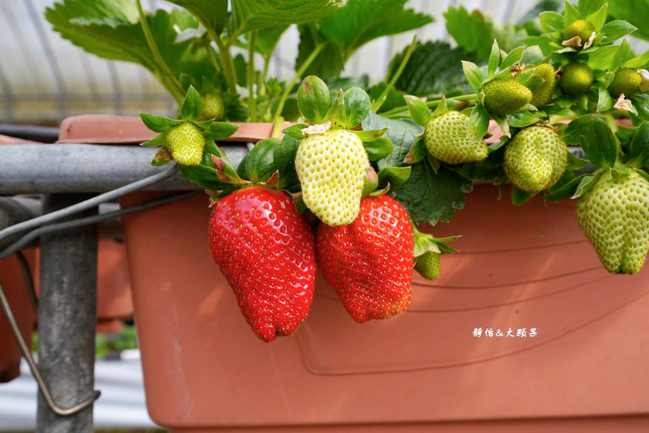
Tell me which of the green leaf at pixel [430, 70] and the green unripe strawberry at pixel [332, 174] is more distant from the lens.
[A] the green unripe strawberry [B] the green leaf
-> B
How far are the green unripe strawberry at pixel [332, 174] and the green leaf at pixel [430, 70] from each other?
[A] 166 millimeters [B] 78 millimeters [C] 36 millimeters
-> A
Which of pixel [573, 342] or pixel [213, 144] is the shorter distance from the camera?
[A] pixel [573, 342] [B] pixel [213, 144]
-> B
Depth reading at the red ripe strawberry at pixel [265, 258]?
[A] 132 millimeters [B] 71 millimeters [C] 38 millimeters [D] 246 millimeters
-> D
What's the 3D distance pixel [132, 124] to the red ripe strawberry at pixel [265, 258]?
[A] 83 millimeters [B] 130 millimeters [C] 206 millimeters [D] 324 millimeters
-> A
